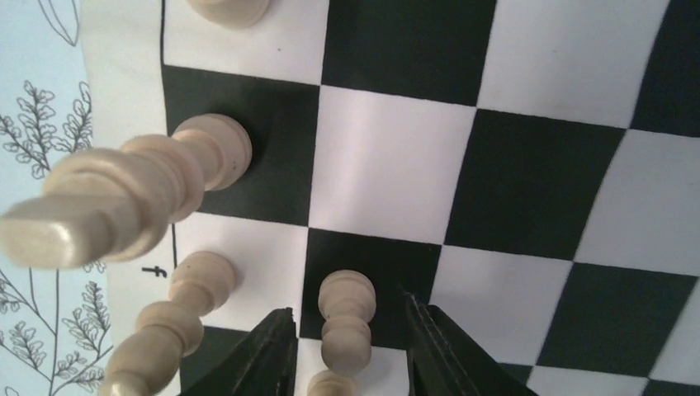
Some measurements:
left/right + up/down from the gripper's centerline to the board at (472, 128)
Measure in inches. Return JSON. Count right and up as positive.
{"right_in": 1.1, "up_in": 2.0}
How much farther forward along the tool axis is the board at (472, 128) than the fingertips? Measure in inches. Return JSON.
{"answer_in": 0.6}
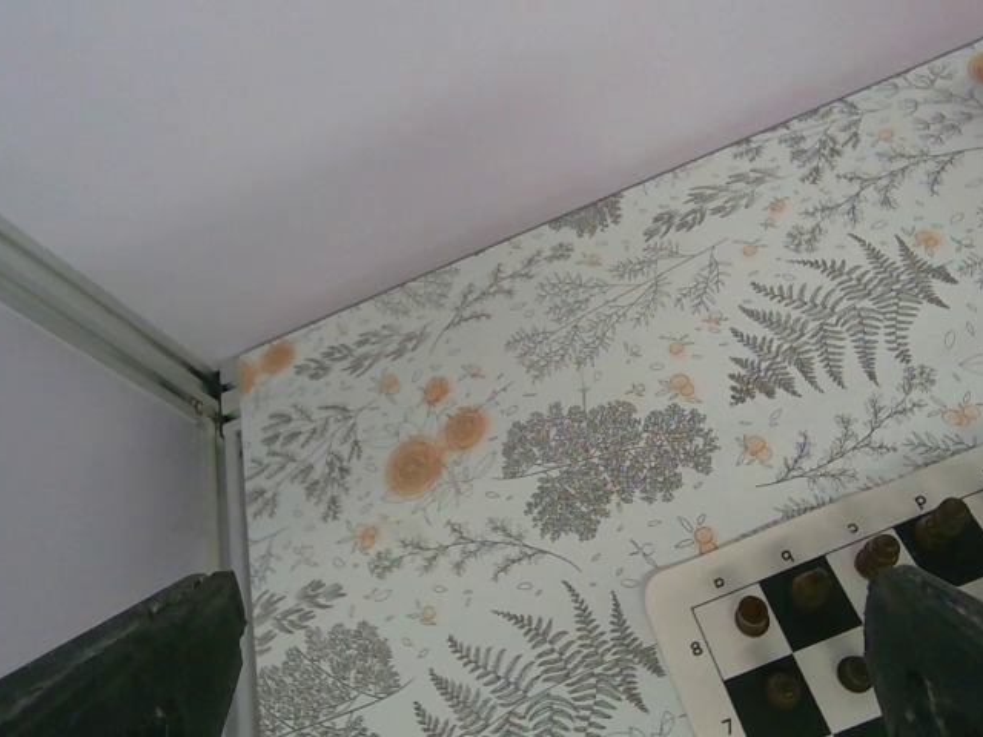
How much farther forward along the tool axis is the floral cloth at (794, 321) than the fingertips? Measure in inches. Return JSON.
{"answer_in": 12.4}
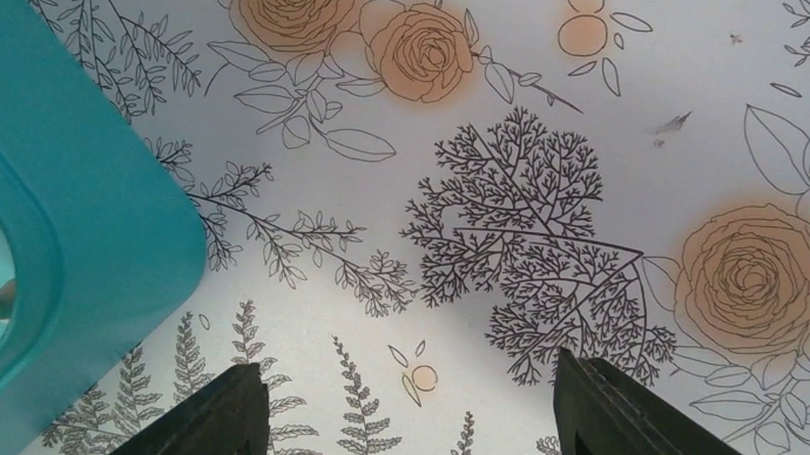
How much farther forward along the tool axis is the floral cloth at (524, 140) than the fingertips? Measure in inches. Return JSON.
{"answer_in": 2.4}
